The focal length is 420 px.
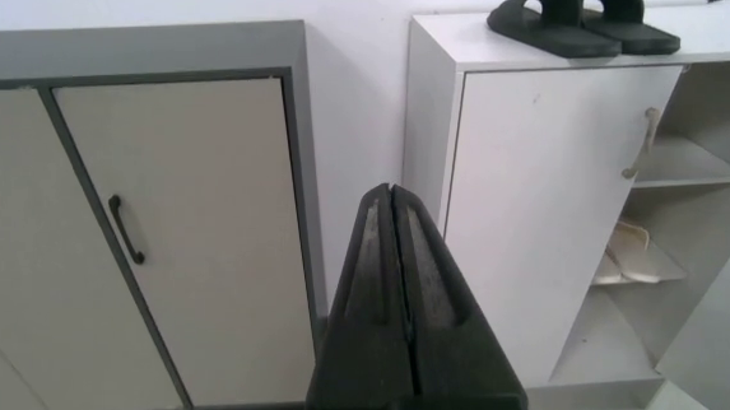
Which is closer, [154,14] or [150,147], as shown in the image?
[150,147]

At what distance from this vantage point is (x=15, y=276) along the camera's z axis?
57.1 cm

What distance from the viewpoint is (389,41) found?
0.721 m

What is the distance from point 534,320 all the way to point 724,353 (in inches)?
13.30

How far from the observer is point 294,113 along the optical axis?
48.8 cm

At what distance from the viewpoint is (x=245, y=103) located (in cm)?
47.4

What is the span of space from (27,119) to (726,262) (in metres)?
1.042

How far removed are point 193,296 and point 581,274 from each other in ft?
2.017

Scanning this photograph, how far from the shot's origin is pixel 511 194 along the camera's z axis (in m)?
0.577

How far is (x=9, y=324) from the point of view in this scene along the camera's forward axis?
61.7cm

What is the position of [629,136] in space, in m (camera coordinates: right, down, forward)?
(0.347, -0.089, 0.549)

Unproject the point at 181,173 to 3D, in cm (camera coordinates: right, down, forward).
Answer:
(-22.7, -3.9, 51.2)

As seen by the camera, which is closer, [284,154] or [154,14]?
[284,154]

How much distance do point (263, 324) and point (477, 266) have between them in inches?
13.94

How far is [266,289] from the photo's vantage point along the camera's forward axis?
630 millimetres

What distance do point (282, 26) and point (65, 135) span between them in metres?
0.341

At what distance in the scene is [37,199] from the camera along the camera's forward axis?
1.672 feet

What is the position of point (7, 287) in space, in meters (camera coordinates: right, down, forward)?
(-0.513, 0.118, 0.579)

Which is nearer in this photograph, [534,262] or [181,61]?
[181,61]

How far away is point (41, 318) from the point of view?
0.617 meters

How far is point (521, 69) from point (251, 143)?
33.0 cm
